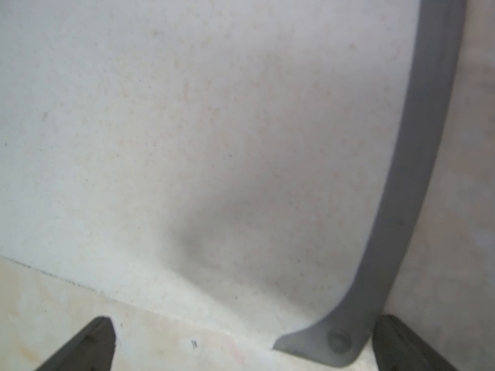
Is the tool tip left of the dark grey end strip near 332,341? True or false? True
